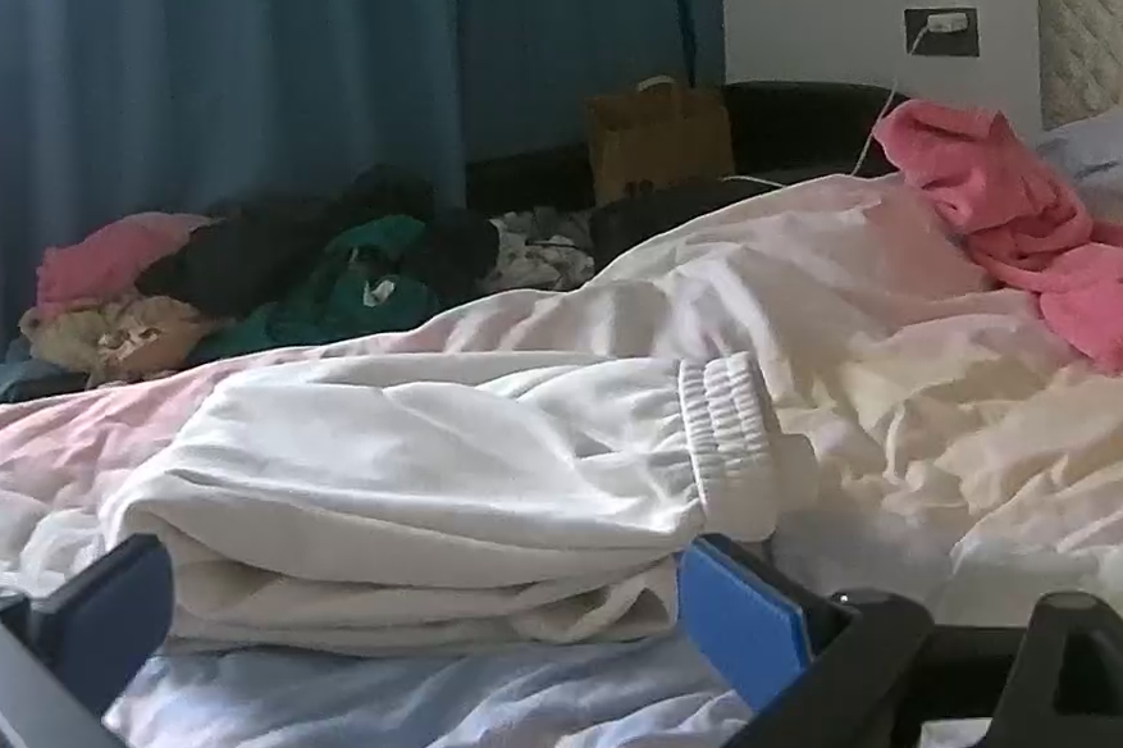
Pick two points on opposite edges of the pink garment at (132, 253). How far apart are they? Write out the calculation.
True size: about 31.6 cm
Opposite edges: (37, 292), (202, 226)
Size in pixels = sqrt((202 - 37)^2 + (292 - 226)^2) = 178 px
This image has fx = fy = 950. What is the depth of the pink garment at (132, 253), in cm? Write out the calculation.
Depth = focal length * true size / size in pixels = 950 * 31.6 / 178 = 168.7 cm
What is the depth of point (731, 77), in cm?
221.1
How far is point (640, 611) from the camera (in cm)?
43.0
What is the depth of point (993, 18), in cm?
139.0
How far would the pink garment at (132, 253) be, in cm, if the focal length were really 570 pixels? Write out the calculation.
Depth = focal length * true size / size in pixels = 570 * 31.6 / 178 = 101.2 cm
